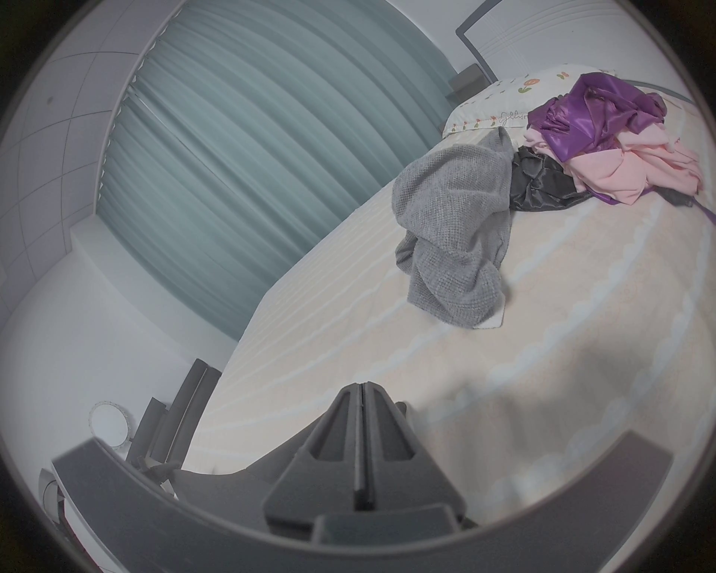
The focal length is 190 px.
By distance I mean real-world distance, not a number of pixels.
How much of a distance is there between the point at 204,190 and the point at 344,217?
1.150 m

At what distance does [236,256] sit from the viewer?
1517 millimetres

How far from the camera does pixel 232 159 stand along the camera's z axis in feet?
3.466

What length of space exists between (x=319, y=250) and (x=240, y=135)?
103.4 cm

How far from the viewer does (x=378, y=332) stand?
25.7 cm

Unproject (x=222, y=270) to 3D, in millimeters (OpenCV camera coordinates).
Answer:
(-1278, -156, 1592)

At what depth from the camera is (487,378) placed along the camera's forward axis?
5.09 inches

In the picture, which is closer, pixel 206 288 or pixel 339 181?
pixel 339 181

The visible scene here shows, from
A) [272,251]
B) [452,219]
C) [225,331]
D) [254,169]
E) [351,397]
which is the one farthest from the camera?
[225,331]

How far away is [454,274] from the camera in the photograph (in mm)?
154

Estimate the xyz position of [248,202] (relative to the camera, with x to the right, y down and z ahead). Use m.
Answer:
(-0.811, -0.628, 1.252)

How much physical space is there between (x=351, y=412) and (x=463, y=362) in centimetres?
12.9

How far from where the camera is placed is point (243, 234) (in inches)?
55.01

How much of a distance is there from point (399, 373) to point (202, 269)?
6.930ft

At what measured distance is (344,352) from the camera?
0.917ft

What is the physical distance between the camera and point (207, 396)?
1.541 metres

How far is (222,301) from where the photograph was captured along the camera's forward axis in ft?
5.997

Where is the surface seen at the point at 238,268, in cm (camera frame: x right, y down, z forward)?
(-108.7, -16.7, 158.6)

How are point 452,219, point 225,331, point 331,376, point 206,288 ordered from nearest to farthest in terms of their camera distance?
point 452,219 < point 331,376 < point 206,288 < point 225,331

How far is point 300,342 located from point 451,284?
0.346 meters

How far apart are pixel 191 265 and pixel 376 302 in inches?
83.10

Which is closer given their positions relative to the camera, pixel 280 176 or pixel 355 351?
pixel 355 351

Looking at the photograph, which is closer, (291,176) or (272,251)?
(291,176)
